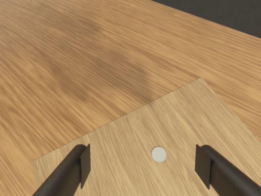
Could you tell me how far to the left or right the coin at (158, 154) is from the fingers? For the coin at (158, 154): 3.2 cm right.
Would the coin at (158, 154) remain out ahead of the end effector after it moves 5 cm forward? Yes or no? yes
